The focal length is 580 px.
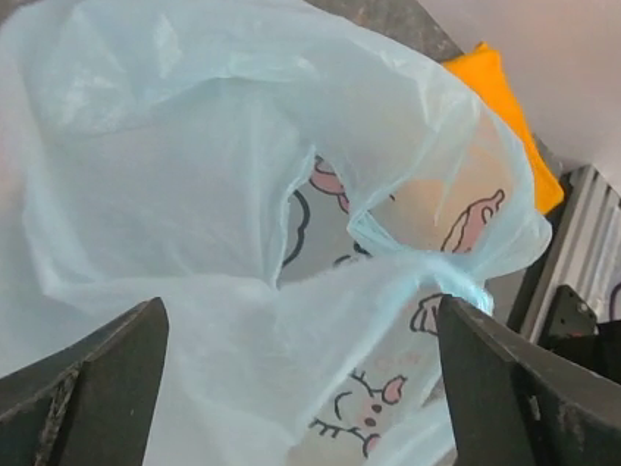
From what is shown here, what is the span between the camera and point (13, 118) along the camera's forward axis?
1.088ft

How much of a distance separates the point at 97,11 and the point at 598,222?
26.43 inches

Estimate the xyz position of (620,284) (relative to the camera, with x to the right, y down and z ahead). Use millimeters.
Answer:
(411, 68, 760)

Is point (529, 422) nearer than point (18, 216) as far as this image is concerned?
Yes

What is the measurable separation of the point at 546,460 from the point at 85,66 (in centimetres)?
36.1

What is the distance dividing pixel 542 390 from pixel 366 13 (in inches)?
24.06

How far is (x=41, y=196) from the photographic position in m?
0.31

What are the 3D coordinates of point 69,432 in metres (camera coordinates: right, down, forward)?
(-0.038, 0.031, 0.089)

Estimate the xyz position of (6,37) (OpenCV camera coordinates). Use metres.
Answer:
(-0.188, -0.121, 0.354)

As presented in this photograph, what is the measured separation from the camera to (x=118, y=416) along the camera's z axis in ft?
0.36

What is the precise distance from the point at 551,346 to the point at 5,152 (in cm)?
56.8

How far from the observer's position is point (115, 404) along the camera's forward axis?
109 millimetres

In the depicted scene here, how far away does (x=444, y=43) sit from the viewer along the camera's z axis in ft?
2.30

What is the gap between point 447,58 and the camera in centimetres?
69.4

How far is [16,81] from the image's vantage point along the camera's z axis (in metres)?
0.34

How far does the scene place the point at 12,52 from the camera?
35.0 centimetres

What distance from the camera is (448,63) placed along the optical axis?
0.66 metres

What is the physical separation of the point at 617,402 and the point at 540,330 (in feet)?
1.99

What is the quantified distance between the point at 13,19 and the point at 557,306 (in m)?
0.61
